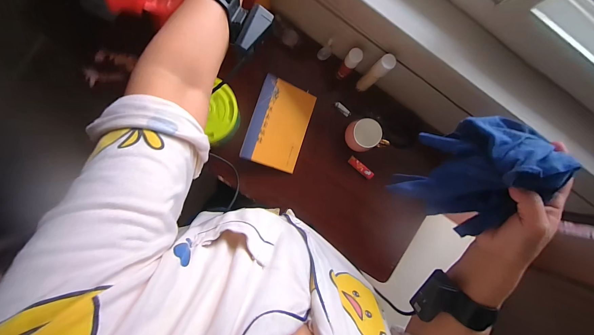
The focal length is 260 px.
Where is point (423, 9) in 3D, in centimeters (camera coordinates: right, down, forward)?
(26.6, -33.0, 54.0)

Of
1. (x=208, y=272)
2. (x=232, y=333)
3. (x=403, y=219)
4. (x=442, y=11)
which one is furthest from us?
(x=403, y=219)

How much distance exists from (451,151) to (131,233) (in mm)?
347

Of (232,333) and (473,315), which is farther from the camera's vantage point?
(473,315)

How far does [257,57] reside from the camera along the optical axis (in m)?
0.875

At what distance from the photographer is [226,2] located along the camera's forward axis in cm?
31.0

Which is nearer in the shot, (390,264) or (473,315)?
(473,315)

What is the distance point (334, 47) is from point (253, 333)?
63.5 centimetres

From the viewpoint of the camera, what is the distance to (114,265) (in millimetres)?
162

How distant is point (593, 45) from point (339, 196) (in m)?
0.589

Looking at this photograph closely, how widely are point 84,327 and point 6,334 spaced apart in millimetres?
32

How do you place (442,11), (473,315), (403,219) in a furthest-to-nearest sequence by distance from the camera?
(403,219) → (442,11) → (473,315)

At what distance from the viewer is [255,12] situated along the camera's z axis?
1.119ft

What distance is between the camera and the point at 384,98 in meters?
0.718

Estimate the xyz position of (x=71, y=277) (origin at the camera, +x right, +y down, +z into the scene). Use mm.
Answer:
(-129, 62, 147)

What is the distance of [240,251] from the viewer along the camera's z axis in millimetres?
250

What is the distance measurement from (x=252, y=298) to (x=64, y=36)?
1279mm

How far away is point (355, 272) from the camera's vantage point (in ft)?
1.212

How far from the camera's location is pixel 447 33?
0.546m

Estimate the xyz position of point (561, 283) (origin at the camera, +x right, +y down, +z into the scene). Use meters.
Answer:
(1.391, 0.609, 1.354)

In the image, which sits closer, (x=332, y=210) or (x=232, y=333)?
(x=232, y=333)

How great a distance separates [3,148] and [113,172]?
4.107ft

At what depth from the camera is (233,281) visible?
0.709 feet
